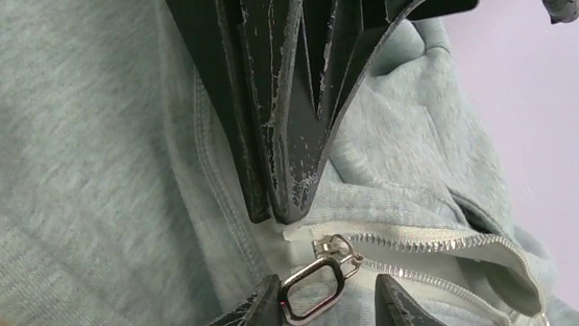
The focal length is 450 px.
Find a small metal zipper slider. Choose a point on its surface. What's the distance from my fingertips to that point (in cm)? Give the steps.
Where the fingertips would meet: at (329, 284), depth: about 14.9 cm
Small metal zipper slider: at (336, 255), depth: about 15.5 cm
Ahead = object depth - fingertip depth = 15.5 - 14.9 = 0.6 cm
Right of the fingertips: about 0.2 cm
Down from the fingertips: about -0.9 cm
Total distance = sqrt(ahead^2 + right^2 + down^2) = sqrt(0.6^2 + 0.2^2 + (-0.9)^2) = 1.1 cm
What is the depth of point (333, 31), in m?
0.143
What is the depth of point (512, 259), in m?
0.195
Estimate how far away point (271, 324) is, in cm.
12.2
